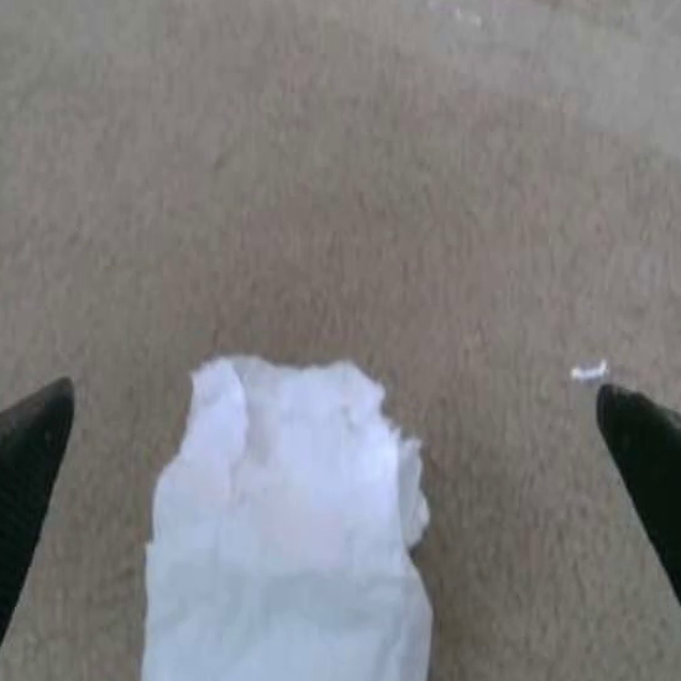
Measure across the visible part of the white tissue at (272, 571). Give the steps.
Actual size ≈ 7.6 cm
Edge pixels: (146, 566), (419, 578)
Apparent size = √((419 − 146)² + (578 − 566)²) = 273 px
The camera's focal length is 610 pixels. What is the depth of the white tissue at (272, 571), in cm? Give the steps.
Depth = focal length × actual size / apparent size = 610 × 7.6 / 273 = 17.0 cm
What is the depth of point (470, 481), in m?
0.20
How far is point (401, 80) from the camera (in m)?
0.27
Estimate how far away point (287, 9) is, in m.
0.29
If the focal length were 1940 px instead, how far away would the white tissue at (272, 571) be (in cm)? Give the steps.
Depth = focal length × actual size / apparent size = 1940 × 7.6 / 273 = 54.0 cm
